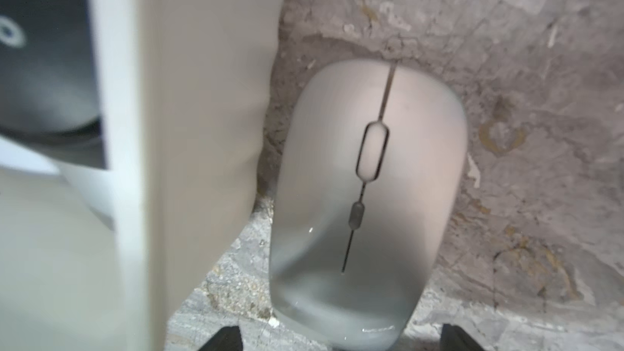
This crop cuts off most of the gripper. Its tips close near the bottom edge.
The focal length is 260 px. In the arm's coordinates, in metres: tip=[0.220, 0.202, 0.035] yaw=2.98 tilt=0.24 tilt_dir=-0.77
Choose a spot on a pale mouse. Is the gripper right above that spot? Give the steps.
Pale mouse: pixel (367, 205)
Spot straight below the gripper: (345, 335)
Offset right in the picture ≈ 0.007 m
Offset up in the picture ≈ 0.050 m
Picture right, in the arm's axes = (cos(yaw), sin(yaw)) = (cos(2.98), sin(2.98)) = (-0.987, 0.161)
Picture up, in the arm's axes = (-sin(yaw), cos(yaw)) = (-0.161, -0.987)
Move = offset right * picture right + offset up * picture up = 0.007 * (-0.987, 0.161) + 0.050 * (-0.161, -0.987) = (-0.015, -0.048) m
Target = tip + move = (0.220, 0.202) + (-0.015, -0.048) = (0.205, 0.154) m
Distance to move = sqrt((-0.015)^2 + (-0.048)^2) = 0.050 m
Lined up (within 0.02 m)? 0.050 >= 0.02, so no
